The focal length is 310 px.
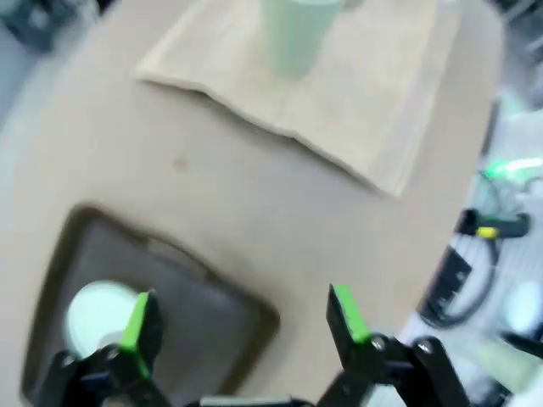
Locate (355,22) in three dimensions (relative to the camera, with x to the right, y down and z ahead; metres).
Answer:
(0.126, -0.263, 0.365)

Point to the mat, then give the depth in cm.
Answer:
(340, 110), 35.6 cm

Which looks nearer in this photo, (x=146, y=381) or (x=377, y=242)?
(x=146, y=381)

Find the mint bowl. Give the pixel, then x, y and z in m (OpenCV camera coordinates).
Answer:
(97, 310), at (-0.190, 0.114, 0.300)

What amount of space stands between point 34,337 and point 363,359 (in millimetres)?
453

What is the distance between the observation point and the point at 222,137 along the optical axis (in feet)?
1.183

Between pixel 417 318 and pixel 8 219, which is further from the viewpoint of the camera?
pixel 417 318

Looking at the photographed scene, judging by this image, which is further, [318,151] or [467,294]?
[467,294]

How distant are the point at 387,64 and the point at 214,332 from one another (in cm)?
41.5

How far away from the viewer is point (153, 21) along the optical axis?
360 mm

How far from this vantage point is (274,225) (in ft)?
1.186

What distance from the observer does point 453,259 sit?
1.654 feet

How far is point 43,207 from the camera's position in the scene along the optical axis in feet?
1.144

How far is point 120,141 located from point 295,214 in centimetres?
23.8

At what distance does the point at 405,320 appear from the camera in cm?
36.6

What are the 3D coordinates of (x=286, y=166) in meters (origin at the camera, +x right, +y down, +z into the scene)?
(0.025, -0.051, 0.363)

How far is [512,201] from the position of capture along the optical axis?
0.524 metres

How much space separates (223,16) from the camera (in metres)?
0.353

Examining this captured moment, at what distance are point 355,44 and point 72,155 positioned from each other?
1.339 feet
